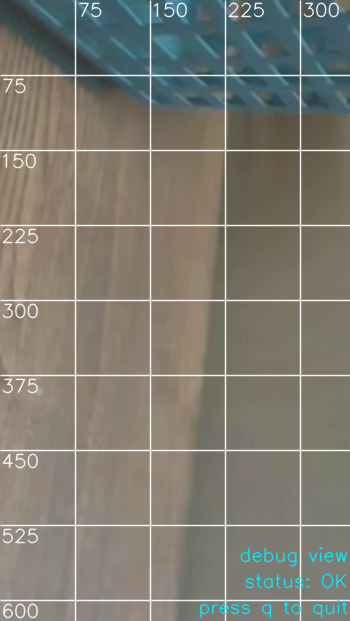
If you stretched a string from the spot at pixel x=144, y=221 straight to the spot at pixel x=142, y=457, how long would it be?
17.1 cm
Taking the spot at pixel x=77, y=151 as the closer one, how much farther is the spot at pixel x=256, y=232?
21.9 cm
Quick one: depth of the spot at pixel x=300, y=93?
42.1 cm
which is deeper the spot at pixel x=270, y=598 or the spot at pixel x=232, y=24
the spot at pixel x=270, y=598
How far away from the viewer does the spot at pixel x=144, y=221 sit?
56.2 cm
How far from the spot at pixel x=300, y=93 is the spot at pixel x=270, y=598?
39.3 cm
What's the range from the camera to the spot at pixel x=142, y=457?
57.5 cm
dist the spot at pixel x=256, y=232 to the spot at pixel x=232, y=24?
37.0 cm
